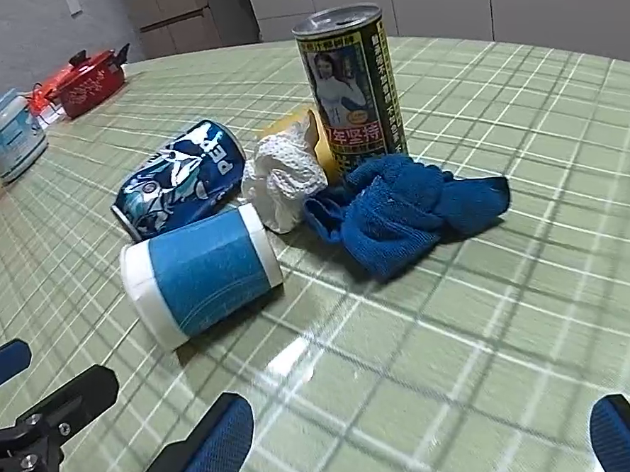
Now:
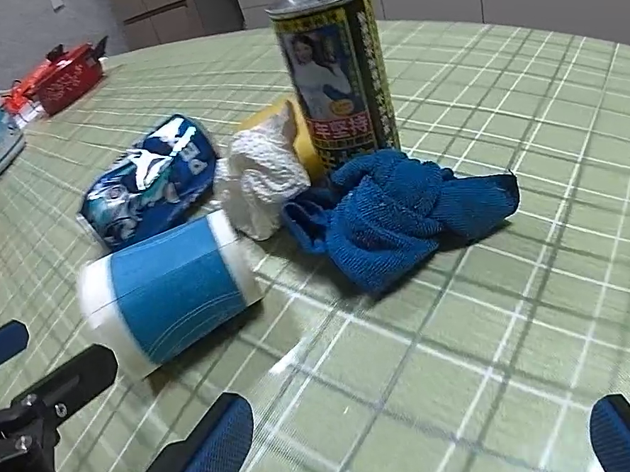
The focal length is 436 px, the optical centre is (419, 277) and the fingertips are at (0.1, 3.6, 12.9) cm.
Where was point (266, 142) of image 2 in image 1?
[290, 146]
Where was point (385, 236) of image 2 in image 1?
[392, 228]
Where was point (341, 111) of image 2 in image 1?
[356, 120]
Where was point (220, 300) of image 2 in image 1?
[247, 281]
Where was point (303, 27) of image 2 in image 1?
[325, 47]
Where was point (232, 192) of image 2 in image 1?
[257, 190]
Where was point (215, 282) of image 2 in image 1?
[242, 265]
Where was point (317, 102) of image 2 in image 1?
[336, 112]
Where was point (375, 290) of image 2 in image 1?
[383, 275]
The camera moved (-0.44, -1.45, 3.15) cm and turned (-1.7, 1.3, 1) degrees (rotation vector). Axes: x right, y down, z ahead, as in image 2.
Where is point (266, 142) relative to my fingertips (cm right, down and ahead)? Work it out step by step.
In image 1: (290, 146)
Lens distortion: too large to triangulate
Depth ≈ 21.1 cm
Right of the camera ≈ -8.0 cm
Down from the camera ≈ -7.1 cm
From the fingertips = (right, down, depth) - fingertips = (-8.0, -7.1, 21.1) - (0.1, 3.6, 12.9) = (-8.1, -10.7, 8.2) cm
Would closing now pinch that exact spot? no
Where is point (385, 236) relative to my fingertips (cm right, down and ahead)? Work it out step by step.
In image 1: (392, 228)
Lens distortion: small
Without the rotation = (392, 228) rotated by (1.7, -1.3, -1) degrees = (381, 215)
Disparity in y = 215 - 236 = -21 px
Pixels from centre = 215 - 277 = -62 px
Depth = (focal length × move down - pixels from centre × move ahead) / disparity = (436 × (-1.45) - (-62) × 3.15) / (-21) = (-632.2 - (-195.3)) / (-21) = -436.9 / (-21) = 20.8 cm
Right of the camera = (x - centre x) × depth / focal length = (385 - 419) × 20.8 / 436 = -1.6 cm
Down from the camera = (y - centre y) × depth / focal length = (236 - 277) × 20.8 / 436 = -2.0 cm
From the fingertips = (right, down, depth) - fingertips = (-1.6, -2.0, 20.8) - (0.1, 3.6, 12.9) = (-1.7, -5.6, 7.9) cm
Would closing now pinch that exact spot? no
